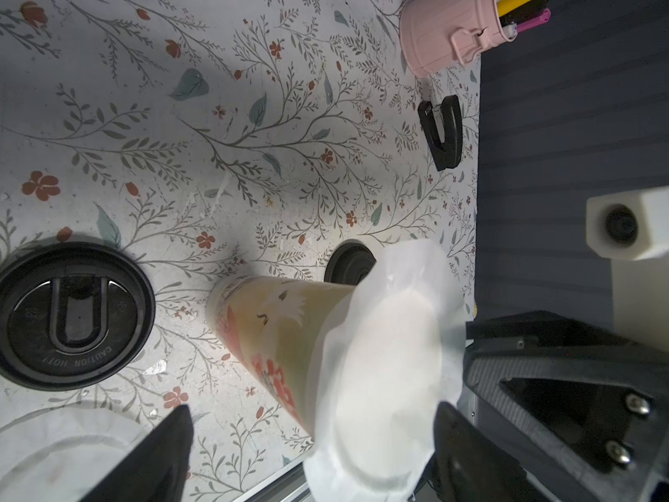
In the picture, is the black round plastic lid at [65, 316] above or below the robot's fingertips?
Above.

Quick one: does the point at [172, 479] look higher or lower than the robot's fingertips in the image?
Lower.

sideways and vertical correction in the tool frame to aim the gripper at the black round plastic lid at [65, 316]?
14.7 cm to the left and 2.0 cm down.

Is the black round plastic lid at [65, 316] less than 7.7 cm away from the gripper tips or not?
Nope.

